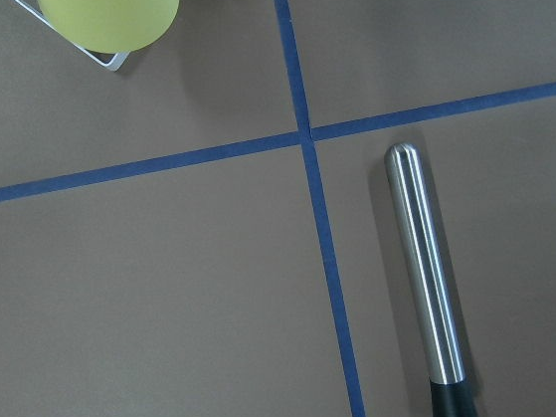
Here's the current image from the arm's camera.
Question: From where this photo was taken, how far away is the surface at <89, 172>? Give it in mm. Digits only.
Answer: 343

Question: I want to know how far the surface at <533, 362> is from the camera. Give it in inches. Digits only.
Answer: 13.6

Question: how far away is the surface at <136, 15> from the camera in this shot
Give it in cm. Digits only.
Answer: 24.0

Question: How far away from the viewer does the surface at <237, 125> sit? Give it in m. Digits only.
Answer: 0.342

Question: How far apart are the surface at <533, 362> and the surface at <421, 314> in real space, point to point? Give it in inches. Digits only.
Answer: 3.7

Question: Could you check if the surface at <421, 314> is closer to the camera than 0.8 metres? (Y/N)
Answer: Y.

